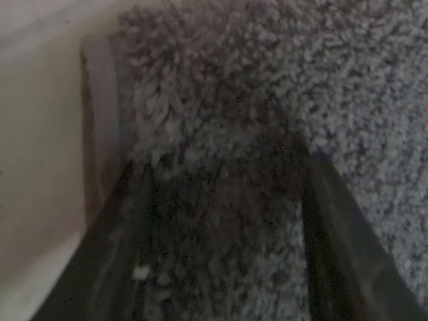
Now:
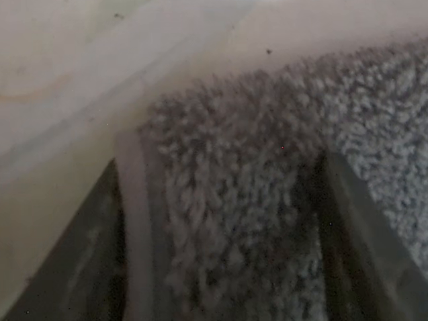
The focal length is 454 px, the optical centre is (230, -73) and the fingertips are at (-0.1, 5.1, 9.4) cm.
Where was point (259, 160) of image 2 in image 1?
[225, 71]
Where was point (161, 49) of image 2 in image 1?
out of view
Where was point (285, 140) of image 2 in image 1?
[253, 50]
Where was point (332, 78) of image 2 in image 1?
out of view
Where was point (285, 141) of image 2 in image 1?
[253, 51]
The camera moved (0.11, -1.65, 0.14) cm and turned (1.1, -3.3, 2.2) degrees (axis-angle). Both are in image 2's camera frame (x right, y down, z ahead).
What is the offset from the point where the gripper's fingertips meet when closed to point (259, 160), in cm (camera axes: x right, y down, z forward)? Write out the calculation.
In image 1: (225, 71)
Lens distortion: small
Without the rotation = (225, 71) rotated by (-1.1, 3.3, -2.2) degrees = (257, 80)
Parallax in y = 80 - 160 = -80 px
Pixels from centre = 80 - (-73) = 153 px
Depth = (focal length * move down - pixels from centre * move ahead) / parallax = (454 * (-1.65) - 153 * 0.14) / (-80) = (-749.1 - 21.42) / (-80) = -770.52 / (-80) = 9.6 cm
Right of the camera ~ 0.6 cm
Down from the camera ~ 4.6 cm
From the fingertips = (right, down, depth) - fingertips = (0.6, 4.6, 9.6) - (-0.1, 5.1, 9.4) = (0.7, -0.5, 0.2) cm
Would the fingertips close on that exact spot? yes
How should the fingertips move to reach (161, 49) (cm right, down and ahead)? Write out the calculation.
In image 1: out of view, so can't triangulate
Estimated depth ~ 10.4 cm
Right of the camera ~ -1.6 cm
Down from the camera ~ 2.6 cm
From the fingertips = (right, down, depth) - fingertips = (-1.6, 2.6, 10.4) - (-0.1, 5.1, 9.4) = (-1.5, -2.5, 1.0) cm
Would the fingertips close on that exact spot? no
